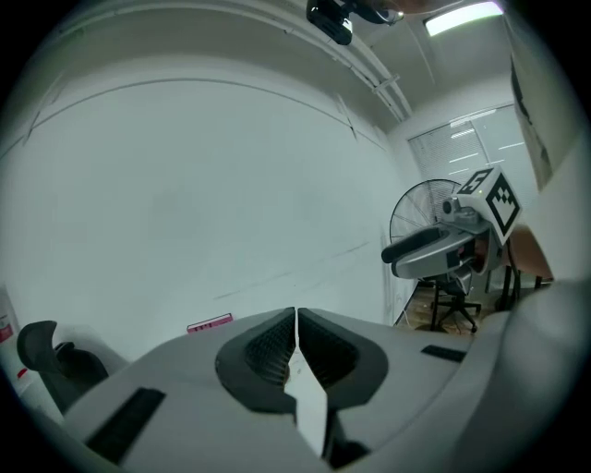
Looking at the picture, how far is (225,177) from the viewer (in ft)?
1.578

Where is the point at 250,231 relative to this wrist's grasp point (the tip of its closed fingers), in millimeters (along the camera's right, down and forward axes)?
(-178, -76, 406)

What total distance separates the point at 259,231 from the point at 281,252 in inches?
4.91

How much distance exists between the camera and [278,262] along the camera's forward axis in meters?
0.564

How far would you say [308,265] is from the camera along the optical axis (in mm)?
643

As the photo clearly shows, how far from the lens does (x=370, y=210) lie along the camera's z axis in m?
1.029

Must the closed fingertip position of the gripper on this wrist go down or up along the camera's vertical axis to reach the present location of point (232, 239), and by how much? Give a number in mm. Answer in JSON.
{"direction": "up", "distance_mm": 45}

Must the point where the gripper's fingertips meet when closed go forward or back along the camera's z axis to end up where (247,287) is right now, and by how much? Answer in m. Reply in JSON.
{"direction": "forward", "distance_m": 0.376}

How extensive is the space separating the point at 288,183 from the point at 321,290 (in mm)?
550

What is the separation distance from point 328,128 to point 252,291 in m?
1.167

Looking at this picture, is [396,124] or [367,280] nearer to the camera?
[367,280]

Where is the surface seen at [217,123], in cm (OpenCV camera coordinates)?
(-34.3, -50.4, 46.5)

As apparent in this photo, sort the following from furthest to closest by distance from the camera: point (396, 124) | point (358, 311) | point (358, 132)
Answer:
point (396, 124) → point (358, 132) → point (358, 311)

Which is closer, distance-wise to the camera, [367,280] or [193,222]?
[193,222]

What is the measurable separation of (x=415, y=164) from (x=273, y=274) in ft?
8.222

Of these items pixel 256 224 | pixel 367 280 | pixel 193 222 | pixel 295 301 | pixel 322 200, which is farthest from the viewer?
pixel 367 280

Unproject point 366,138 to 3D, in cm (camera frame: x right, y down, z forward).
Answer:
(77.5, -108.8, 124.1)

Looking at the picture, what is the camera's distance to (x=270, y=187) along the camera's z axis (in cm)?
57.9

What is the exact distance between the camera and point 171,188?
0.371m

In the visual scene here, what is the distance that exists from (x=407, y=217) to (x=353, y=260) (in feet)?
1.959

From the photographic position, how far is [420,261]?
12.0 cm

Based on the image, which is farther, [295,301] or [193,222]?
[295,301]

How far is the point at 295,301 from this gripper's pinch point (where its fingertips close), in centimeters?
52.9

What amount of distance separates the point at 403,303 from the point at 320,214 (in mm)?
1544

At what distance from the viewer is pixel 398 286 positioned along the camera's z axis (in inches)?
48.21

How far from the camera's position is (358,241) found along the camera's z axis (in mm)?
881

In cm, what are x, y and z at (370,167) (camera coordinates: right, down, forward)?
(71.9, -66.6, 115.5)
